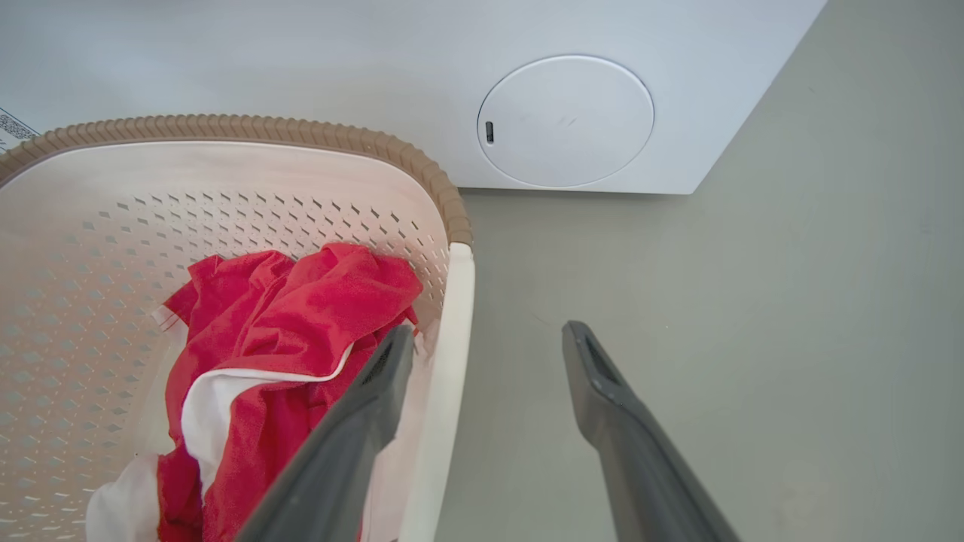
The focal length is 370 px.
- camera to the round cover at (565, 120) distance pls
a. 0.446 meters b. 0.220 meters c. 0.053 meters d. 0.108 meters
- b
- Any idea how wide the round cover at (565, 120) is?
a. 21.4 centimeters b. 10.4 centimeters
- b
